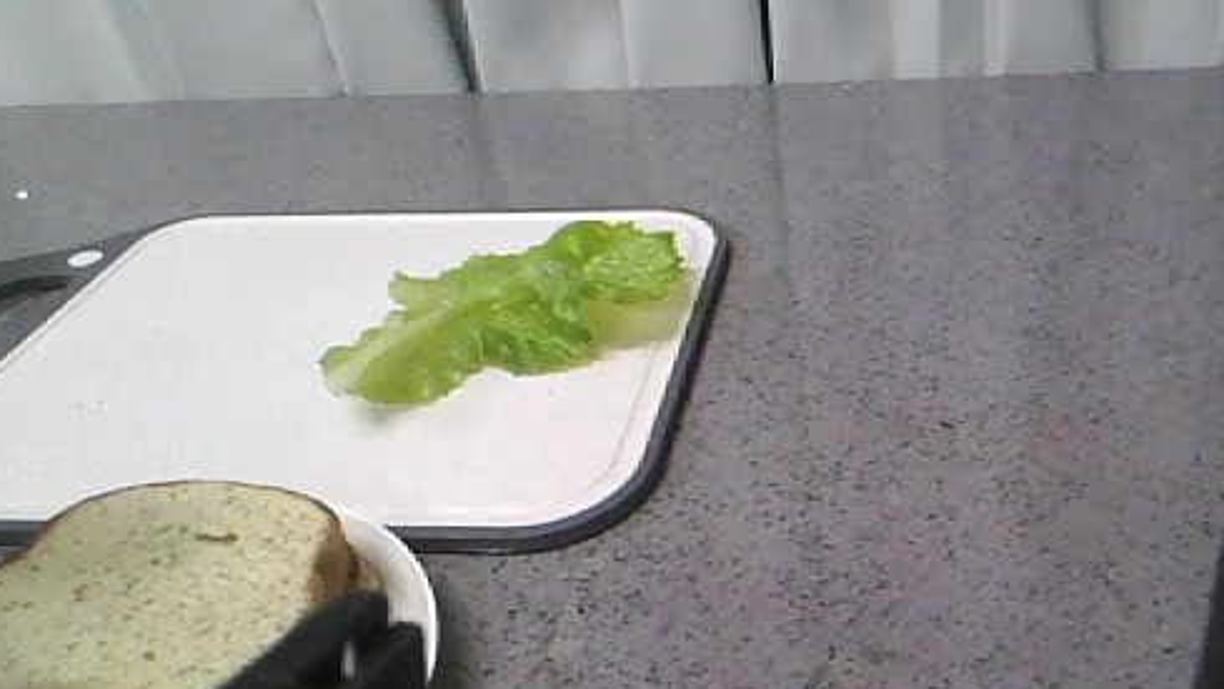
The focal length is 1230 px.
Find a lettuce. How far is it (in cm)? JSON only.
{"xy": [506, 309], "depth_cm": 52.1}
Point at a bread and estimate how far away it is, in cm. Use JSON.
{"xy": [146, 592], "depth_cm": 36.2}
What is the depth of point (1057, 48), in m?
0.750
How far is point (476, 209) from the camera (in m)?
0.655
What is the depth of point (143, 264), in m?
0.616
